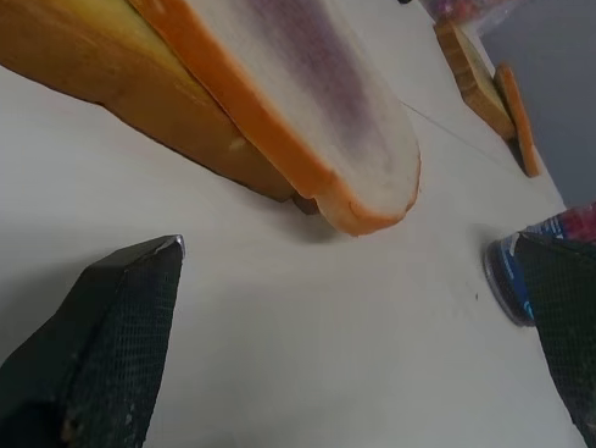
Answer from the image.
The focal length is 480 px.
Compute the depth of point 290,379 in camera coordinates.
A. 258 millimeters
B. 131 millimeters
B

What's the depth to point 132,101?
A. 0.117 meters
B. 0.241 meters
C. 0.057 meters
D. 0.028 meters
A

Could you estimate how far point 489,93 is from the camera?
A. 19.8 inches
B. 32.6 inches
A

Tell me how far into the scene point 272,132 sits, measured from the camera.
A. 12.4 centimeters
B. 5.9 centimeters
A

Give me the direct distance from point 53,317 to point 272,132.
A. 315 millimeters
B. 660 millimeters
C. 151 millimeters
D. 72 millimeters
D

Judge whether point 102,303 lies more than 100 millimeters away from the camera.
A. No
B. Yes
A

